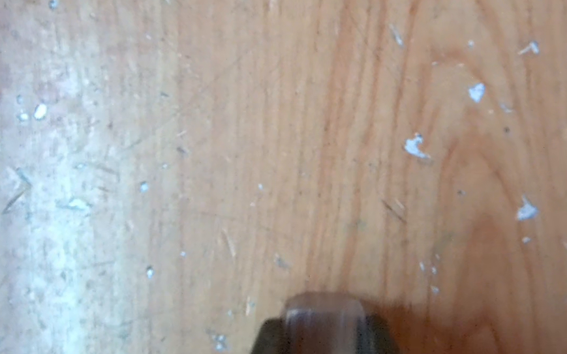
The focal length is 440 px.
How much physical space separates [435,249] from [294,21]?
2.30 inches

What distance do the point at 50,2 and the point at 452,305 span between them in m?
0.114

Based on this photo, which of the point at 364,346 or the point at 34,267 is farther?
the point at 34,267

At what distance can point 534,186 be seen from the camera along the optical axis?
9.6 centimetres

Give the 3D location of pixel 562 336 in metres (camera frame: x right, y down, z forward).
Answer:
(0.064, 0.033, 0.101)

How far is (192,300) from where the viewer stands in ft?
0.361

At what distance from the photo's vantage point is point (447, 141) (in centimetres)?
9.7

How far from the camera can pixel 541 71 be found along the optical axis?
0.303 feet

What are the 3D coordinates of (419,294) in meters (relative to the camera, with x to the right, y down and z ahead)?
(0.032, 0.024, 0.103)

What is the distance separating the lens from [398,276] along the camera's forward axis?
0.103 m

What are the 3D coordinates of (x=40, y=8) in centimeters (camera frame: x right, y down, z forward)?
(-5.7, -3.8, 10.5)

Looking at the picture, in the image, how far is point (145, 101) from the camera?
0.105m

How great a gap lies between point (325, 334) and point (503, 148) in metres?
0.055

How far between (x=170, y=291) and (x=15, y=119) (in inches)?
2.06

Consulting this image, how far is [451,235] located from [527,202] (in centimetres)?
1.9

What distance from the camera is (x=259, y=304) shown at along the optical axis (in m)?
0.108

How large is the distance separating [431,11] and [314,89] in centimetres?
3.2

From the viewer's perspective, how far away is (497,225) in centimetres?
9.9

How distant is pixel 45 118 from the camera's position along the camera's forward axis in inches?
4.27
